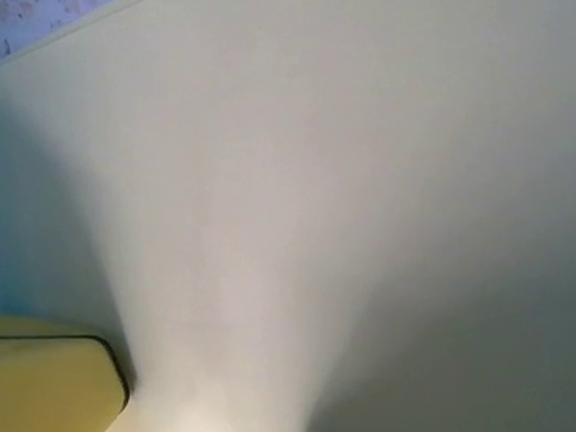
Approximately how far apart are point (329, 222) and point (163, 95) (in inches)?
1.45

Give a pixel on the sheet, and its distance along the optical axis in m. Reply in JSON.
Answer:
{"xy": [420, 189], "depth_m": 0.073}

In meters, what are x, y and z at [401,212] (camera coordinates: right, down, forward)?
(0.014, 0.000, 0.075)

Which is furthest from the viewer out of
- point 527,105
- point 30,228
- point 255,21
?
point 30,228

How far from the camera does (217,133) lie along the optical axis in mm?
94

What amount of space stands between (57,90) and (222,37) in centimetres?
4.5

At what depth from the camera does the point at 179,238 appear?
0.339 ft

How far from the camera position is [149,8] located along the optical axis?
0.325 feet

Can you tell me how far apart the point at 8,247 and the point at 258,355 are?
79 millimetres

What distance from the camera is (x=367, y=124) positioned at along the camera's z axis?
0.252ft

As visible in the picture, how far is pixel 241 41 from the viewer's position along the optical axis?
0.289 feet

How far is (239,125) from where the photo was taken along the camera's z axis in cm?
9.1

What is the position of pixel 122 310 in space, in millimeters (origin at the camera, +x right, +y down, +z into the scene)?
(-32, 18, 118)

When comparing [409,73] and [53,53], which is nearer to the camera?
[409,73]

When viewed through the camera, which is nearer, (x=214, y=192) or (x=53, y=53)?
(x=214, y=192)

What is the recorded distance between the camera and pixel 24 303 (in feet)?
0.472

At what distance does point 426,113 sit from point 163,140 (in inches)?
1.86

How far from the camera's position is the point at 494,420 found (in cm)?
7.0
